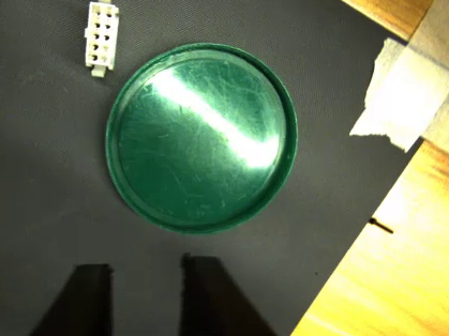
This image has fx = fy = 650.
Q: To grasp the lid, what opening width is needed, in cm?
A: 7.6cm
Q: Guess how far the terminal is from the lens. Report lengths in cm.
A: 24.7cm
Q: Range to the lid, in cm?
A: 26.3cm
